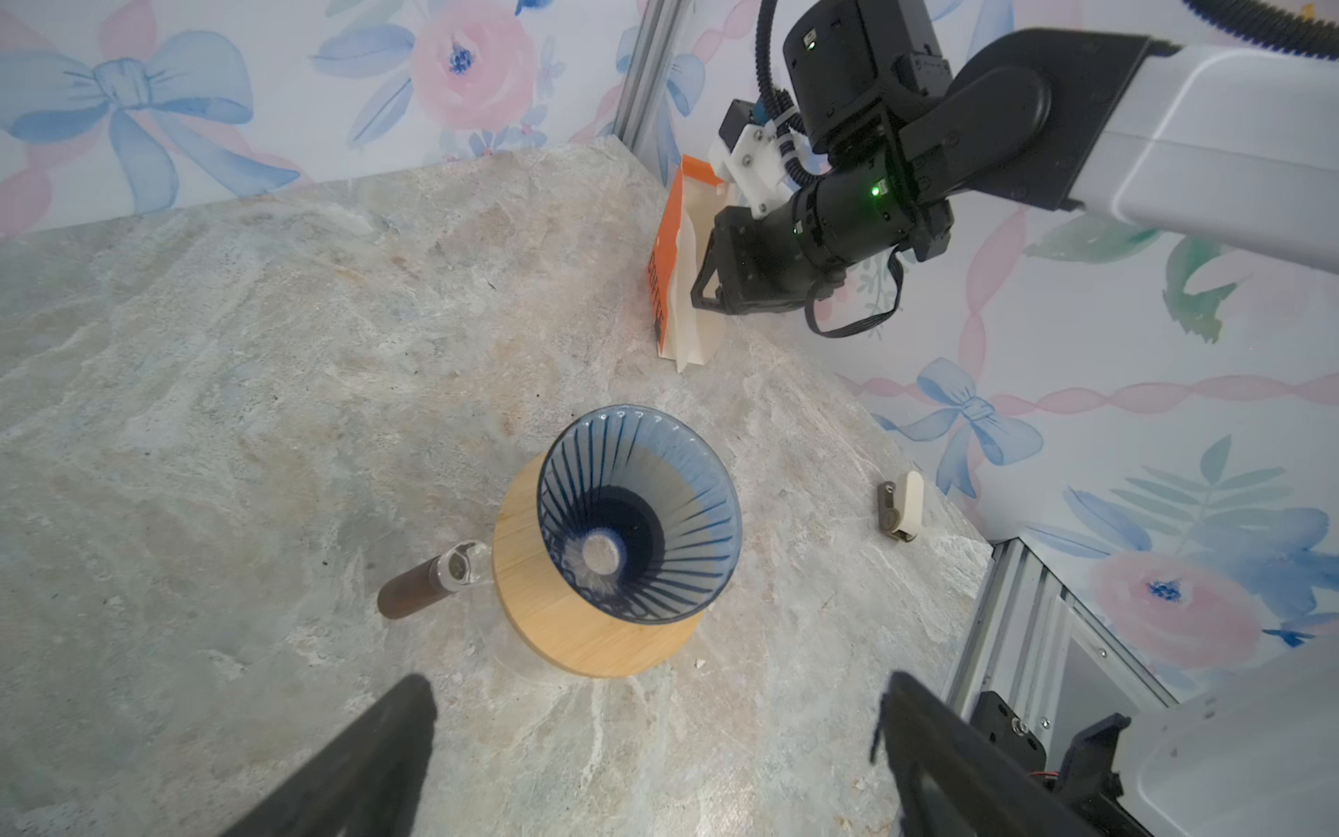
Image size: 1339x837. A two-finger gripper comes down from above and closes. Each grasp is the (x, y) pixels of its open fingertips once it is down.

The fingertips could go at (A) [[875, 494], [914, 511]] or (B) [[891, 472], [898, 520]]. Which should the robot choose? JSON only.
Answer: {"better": "A", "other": "finger_hits_object"}

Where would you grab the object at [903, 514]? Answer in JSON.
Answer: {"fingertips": [[890, 473], [898, 550]]}

